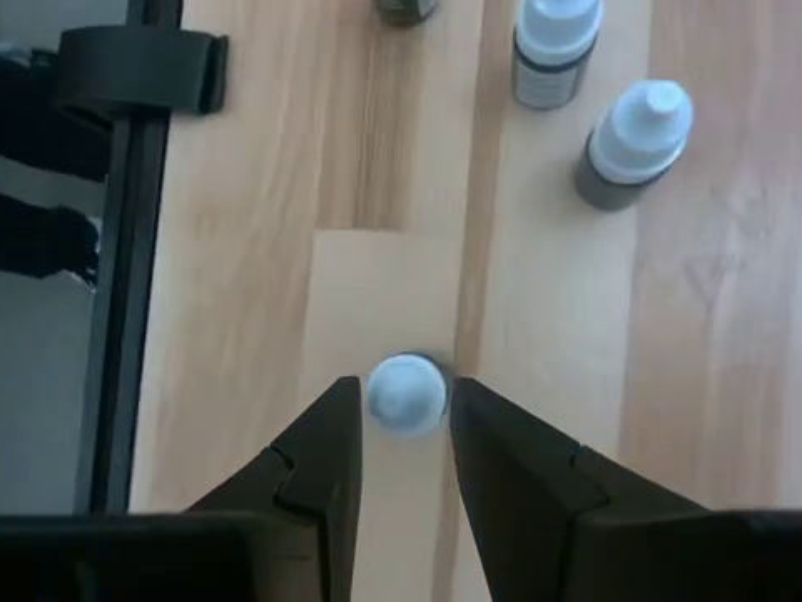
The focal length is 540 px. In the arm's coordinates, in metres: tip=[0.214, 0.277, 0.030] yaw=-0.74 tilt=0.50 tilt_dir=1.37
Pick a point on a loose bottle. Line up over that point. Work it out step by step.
Loose bottle: pixel (406, 393)
Going straight down, the gripper lands at: (422, 386)
Offset right in the image: about -0.003 m
Offset up in the image: about -0.001 m
Image right, in the arm's axes = (cos(yaw), sin(yaw)) = (cos(-0.74), sin(-0.74)) = (0.738, -0.674)
Image up, in the arm's axes = (-sin(yaw), cos(yaw)) = (0.674, 0.738)
Move = offset right * image right + offset up * image up = -0.003 * (0.738, -0.674) + (-0.001) * (0.674, 0.738) = (-0.003, 0.001) m
New position = tip + move = (0.214, 0.277) + (-0.003, 0.001) = (0.211, 0.278) m
Length of the move = sqrt((-0.003)^2 + 0.001^2) = 0.003 m
Lined up to begin with (within 0.02 m)? 0.003 < 0.02, so yes
